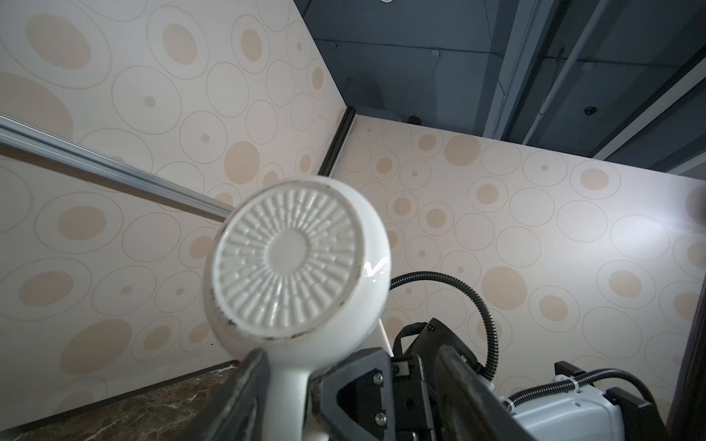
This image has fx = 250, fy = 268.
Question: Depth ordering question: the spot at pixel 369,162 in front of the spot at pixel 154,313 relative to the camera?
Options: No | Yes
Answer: No

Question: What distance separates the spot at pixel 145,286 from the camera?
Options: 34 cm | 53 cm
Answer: 53 cm

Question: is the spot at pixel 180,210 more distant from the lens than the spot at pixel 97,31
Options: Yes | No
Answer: Yes

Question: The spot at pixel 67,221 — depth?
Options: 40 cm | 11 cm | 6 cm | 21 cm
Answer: 40 cm

